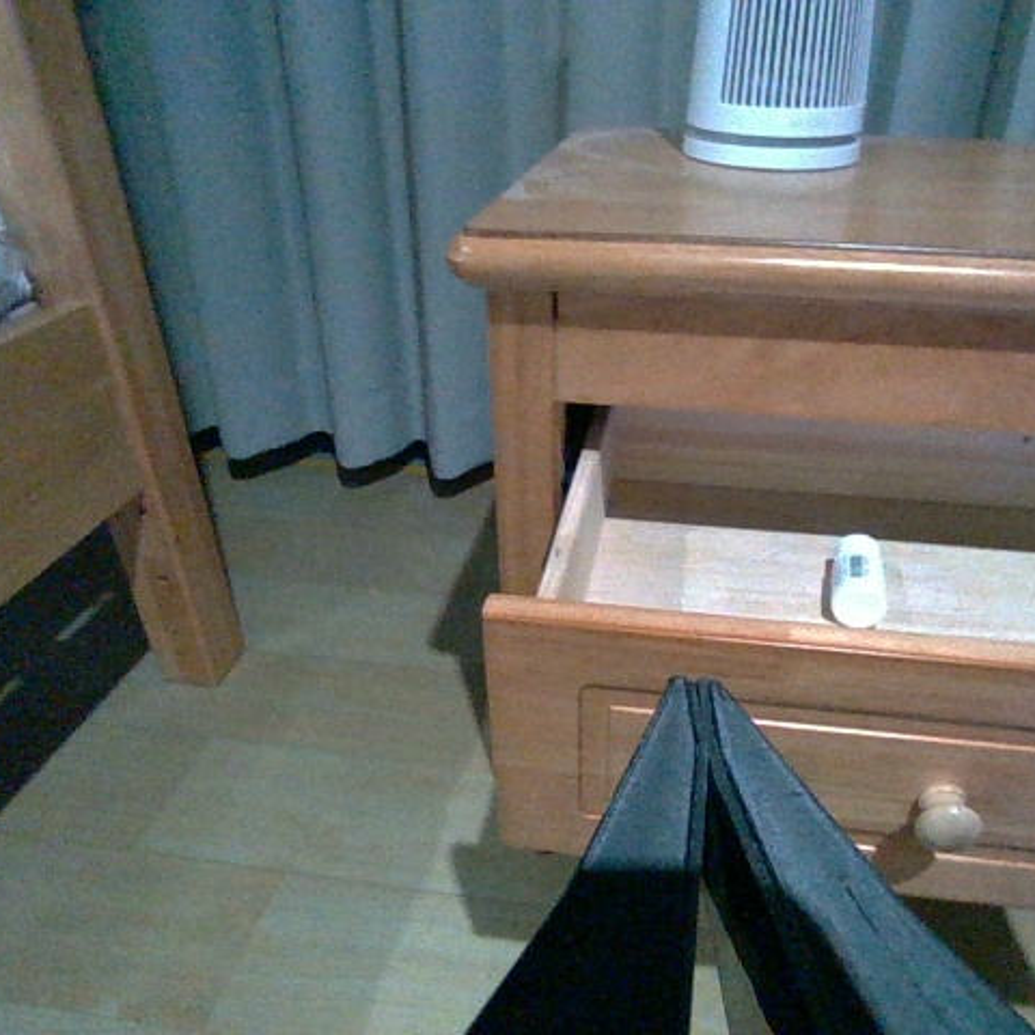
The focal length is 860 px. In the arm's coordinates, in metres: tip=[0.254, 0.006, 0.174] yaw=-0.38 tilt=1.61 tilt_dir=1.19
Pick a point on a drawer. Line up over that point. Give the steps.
Drawer: at (783, 714)
Going straight down, the gripper lands: below the picture
Offset right in the picture ≈ 0.063 m
Offset up in the picture ≈ 0.184 m
Picture right, in the arm's axes = (cos(yaw), sin(yaw)) = (cos(-0.38), sin(-0.38)) = (0.929, -0.371)
Picture up, in the arm's axes = (-sin(yaw), cos(yaw)) = (0.371, 0.929)
Move = offset right · picture right + offset up · picture up = 0.063 · (0.929, -0.371) + 0.184 · (0.371, 0.929) = (0.127, 0.148) m
New position = tip + move = (0.254, 0.006) + (0.127, 0.148) = (0.381, 0.154) m
Distance to move = √(0.127² + 0.148²) = 0.195 m
Lined up to begin with (within 0.02 m)? 0.195 ≥ 0.02, so no
